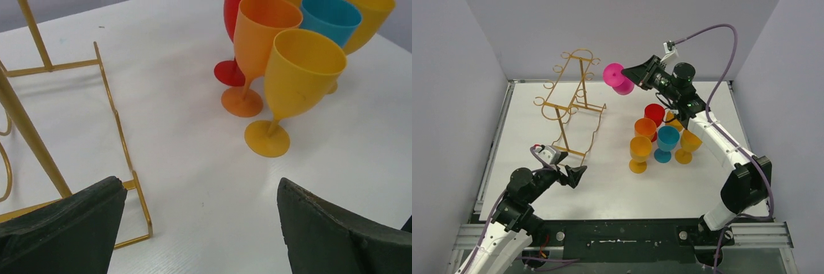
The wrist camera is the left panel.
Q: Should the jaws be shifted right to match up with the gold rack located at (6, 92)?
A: nope
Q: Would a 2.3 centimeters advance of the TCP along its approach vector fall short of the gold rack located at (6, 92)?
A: yep
